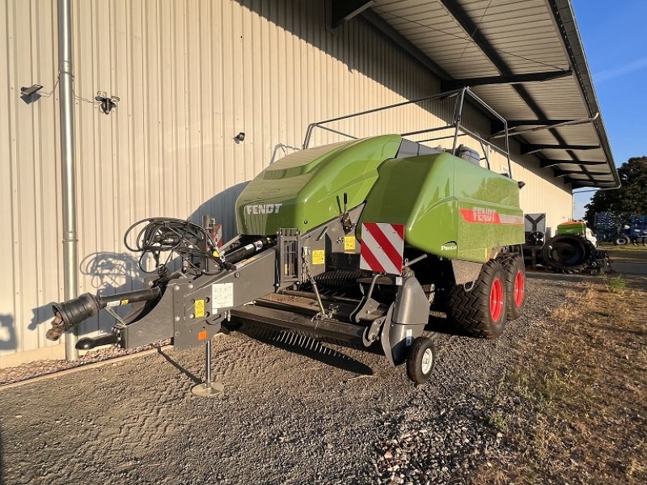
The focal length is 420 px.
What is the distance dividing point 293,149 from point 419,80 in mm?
5340

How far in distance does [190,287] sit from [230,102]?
3.86 meters

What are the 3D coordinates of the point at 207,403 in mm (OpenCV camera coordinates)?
(-917, 1275, 3352)

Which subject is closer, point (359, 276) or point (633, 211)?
point (359, 276)

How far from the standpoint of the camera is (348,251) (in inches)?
157

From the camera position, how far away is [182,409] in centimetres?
326

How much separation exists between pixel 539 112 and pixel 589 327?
33.8ft

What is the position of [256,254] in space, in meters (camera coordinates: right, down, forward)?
(-0.58, 0.10, 3.71)

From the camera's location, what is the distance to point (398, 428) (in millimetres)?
2945

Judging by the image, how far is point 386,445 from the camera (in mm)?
2730

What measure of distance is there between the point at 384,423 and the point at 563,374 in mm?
1966

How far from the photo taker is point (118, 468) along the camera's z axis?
252cm

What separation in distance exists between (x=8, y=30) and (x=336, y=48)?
5300mm

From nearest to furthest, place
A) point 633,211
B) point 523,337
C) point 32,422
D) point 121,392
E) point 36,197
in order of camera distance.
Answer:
point 32,422
point 121,392
point 36,197
point 523,337
point 633,211

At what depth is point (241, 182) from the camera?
631 centimetres

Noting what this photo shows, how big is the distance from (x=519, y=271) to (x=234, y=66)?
510cm

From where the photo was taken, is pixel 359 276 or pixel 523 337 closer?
pixel 359 276

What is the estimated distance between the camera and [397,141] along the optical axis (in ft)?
14.7

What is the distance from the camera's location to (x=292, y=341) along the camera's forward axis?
3.98m

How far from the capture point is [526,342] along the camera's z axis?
501 centimetres

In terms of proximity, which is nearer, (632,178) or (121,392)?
(121,392)

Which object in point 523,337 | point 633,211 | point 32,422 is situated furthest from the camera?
point 633,211

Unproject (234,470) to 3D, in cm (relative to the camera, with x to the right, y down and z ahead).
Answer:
(-53, 134, 250)
